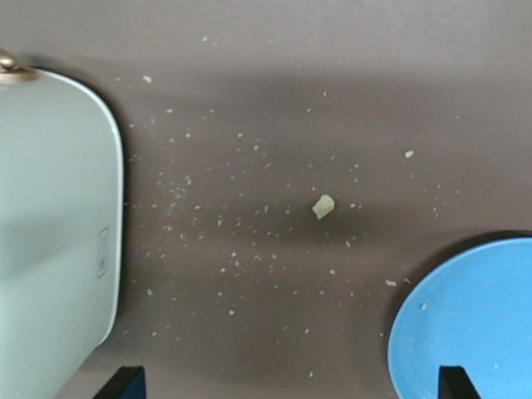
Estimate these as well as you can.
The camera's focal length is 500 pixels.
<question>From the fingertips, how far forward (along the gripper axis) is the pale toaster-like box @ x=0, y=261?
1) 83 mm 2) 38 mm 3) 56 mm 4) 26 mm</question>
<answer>1) 83 mm</answer>
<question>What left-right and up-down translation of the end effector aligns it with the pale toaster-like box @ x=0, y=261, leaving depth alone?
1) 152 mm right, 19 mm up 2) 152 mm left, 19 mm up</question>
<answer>2) 152 mm left, 19 mm up</answer>
